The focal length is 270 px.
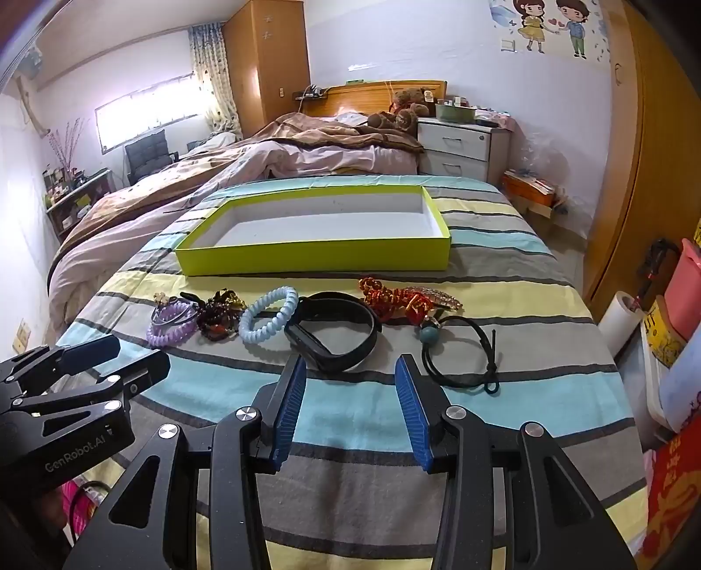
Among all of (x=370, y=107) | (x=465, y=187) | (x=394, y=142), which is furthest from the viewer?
(x=370, y=107)

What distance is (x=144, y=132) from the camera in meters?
1.816

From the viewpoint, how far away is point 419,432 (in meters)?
0.075

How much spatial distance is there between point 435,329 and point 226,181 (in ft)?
2.579

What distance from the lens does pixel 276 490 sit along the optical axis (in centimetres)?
10.7

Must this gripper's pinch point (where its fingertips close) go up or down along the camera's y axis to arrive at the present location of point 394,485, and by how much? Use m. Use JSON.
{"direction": "down", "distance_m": 0.057}

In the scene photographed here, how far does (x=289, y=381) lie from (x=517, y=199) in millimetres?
1527

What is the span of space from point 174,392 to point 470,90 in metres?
1.919

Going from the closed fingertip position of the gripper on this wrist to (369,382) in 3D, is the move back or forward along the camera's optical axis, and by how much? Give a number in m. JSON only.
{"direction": "forward", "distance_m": 0.028}

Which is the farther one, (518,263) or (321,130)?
(321,130)

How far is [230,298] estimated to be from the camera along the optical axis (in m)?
0.218

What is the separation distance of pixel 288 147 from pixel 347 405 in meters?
1.051

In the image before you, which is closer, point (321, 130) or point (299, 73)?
point (321, 130)

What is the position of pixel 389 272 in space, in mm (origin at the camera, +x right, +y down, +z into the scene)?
(37, -20, 243)

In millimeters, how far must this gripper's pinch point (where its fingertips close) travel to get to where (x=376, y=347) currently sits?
53

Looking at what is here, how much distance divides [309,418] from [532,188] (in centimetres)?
151.1

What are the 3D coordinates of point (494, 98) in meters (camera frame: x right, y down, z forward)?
(0.875, -1.174, 1.121)

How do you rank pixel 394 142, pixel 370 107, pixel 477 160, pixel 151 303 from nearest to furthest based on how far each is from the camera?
pixel 151 303
pixel 477 160
pixel 394 142
pixel 370 107

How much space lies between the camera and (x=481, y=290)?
21.5 cm

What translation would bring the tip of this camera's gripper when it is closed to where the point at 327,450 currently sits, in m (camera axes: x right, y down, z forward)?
(-0.012, 0.045, -0.005)

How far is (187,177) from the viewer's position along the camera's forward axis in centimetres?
83.4

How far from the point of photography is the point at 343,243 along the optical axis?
0.736 ft

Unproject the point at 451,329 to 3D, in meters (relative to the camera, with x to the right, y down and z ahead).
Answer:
(0.075, 0.025, 0.185)

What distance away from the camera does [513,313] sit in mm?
189

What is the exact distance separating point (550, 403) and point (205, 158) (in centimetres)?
198.4

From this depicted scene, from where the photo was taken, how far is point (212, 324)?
19.5 cm

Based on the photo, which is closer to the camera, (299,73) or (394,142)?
(394,142)
